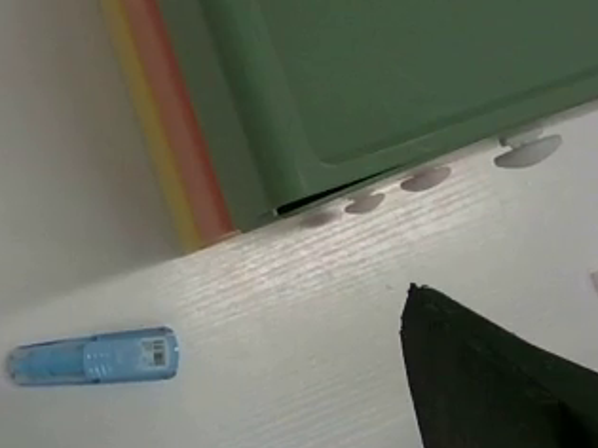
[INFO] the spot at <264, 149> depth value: 0.193 m
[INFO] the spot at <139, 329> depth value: 0.388 m
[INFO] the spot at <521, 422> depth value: 0.096 m
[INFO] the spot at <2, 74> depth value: 0.384 m
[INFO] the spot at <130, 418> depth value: 0.382 m
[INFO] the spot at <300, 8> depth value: 0.197 m
